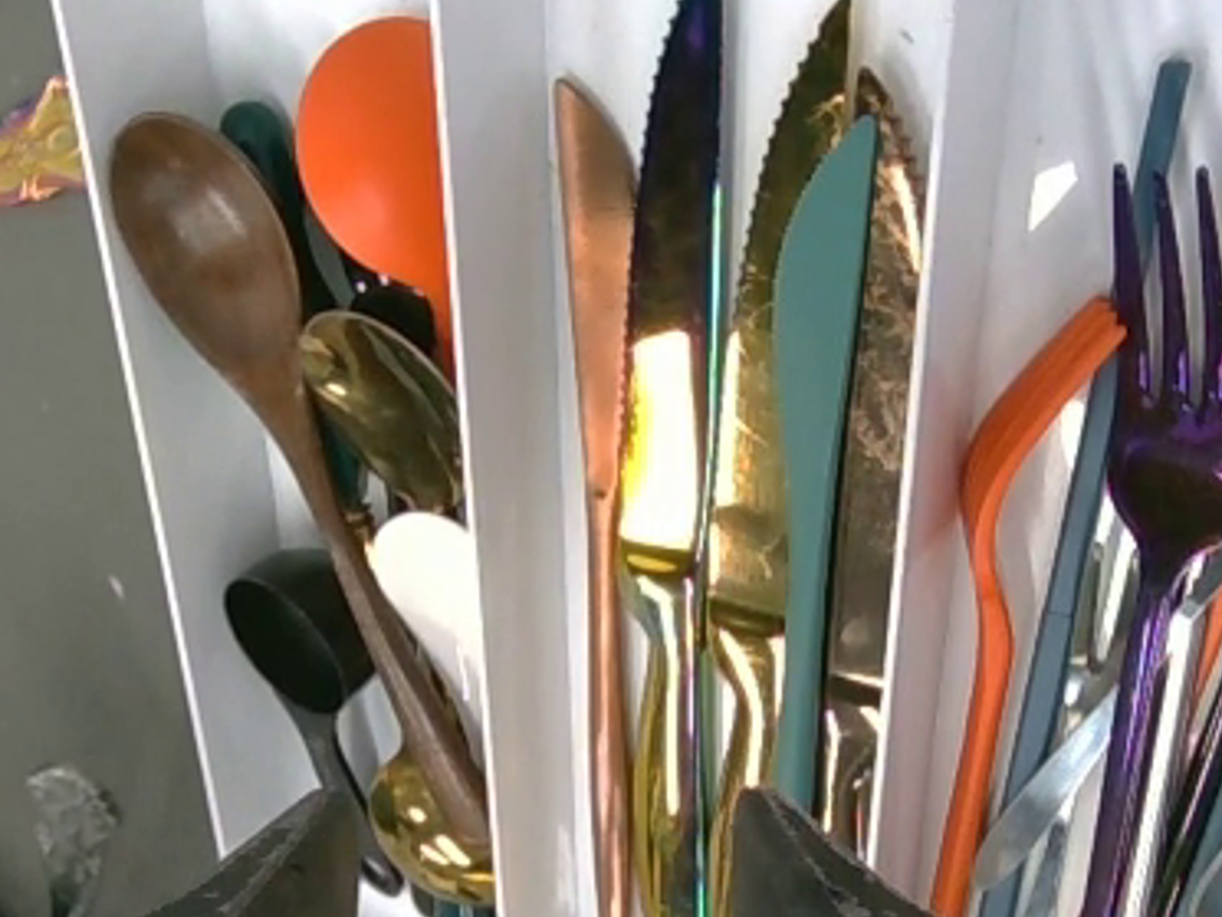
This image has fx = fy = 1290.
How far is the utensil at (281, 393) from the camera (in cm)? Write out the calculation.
True size ≈ 15.0 cm
Endpoints: (145, 119), (485, 801)
Size in the image = √((485 − 145)² + (801 − 119)²) = 762 px
Depth = focal length × true size / size in the image = 1290 × 15.0 / 762 = 25.4 cm
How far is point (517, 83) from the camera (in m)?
0.217
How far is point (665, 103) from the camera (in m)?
0.213
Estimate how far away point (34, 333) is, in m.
0.327
